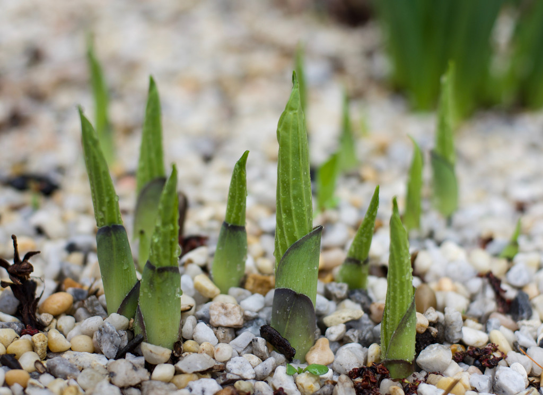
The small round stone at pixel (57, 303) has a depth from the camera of two hundred eighty-eight millimetres.
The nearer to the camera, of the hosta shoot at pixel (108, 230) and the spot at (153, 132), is the hosta shoot at pixel (108, 230).
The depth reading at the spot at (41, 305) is two hundred eighty-nine millimetres.
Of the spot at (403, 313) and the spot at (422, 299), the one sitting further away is the spot at (422, 299).
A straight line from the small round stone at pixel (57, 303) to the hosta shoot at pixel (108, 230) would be forty-five millimetres long.
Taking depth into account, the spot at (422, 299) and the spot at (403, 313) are forty-three millimetres apart.
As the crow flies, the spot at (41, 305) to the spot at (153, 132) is eighty-five millimetres.
